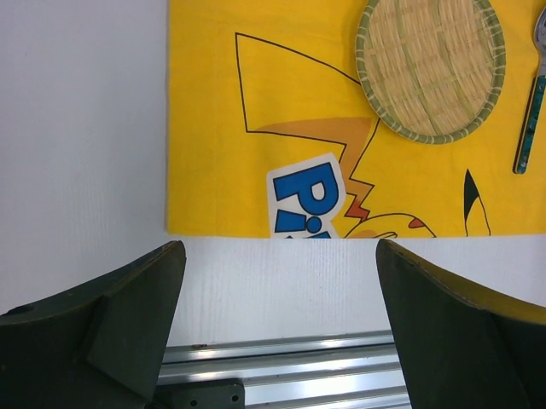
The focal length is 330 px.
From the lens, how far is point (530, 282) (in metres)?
0.422

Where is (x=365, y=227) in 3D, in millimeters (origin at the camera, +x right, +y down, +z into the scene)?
(95, 25, 358)

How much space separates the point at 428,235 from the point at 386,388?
183 mm

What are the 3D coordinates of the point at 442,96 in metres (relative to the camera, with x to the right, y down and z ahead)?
(0.180, -0.118, 0.360)

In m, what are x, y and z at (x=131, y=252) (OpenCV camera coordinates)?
(-0.133, 0.044, 0.304)

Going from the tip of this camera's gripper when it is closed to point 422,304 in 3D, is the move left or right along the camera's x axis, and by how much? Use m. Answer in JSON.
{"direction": "right", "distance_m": 0.043}

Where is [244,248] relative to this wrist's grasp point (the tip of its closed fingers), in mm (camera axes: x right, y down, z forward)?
(-33, 24, 180)

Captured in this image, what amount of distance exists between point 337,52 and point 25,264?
35.0 cm

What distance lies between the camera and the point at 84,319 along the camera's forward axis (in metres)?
0.074

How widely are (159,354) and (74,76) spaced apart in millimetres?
266

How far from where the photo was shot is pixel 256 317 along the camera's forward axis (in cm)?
33.8

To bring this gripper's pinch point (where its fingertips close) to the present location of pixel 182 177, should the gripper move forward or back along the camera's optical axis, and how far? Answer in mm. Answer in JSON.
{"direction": "forward", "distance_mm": 159}

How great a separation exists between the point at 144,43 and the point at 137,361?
281mm

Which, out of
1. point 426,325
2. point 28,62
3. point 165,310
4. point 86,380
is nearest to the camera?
point 86,380

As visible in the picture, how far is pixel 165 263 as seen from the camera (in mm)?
124

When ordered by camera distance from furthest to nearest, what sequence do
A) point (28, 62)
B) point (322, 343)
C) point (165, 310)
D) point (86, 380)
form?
point (322, 343)
point (28, 62)
point (165, 310)
point (86, 380)

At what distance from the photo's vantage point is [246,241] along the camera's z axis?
1.080ft

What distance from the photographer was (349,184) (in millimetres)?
350

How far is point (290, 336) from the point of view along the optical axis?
1.145 ft

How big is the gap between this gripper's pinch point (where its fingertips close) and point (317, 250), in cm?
20.5

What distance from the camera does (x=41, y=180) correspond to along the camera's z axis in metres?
0.282

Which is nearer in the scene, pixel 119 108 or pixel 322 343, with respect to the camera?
pixel 119 108

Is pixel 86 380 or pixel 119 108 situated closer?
pixel 86 380

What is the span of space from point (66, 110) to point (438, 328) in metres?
0.317

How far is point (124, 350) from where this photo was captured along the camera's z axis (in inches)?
3.67

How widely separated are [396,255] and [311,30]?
0.918 ft

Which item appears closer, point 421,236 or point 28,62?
point 28,62
